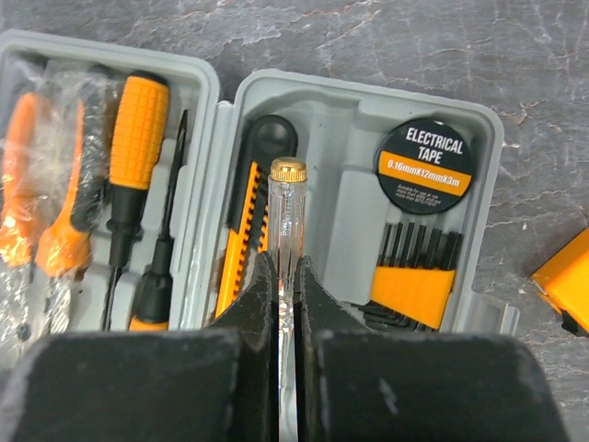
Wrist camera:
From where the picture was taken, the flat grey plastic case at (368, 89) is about 16.0cm away.
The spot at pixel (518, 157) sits 17.8cm from the camera.
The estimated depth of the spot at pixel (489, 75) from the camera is 17.7cm.
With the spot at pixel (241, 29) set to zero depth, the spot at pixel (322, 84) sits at -2.5cm.
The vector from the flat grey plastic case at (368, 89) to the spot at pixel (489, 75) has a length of 6.7cm.
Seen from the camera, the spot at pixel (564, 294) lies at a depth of 16.1cm.
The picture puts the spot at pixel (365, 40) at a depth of 18.2cm.
